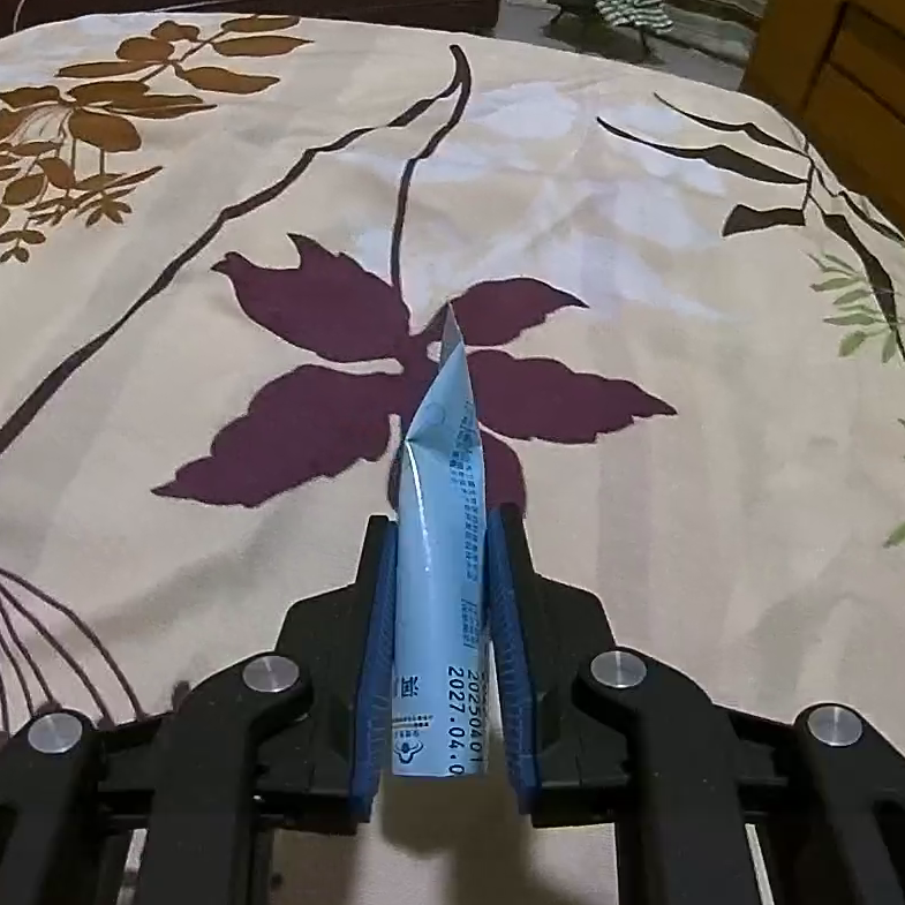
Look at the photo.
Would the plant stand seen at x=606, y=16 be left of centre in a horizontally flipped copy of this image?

yes

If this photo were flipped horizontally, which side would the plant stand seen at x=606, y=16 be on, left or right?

left

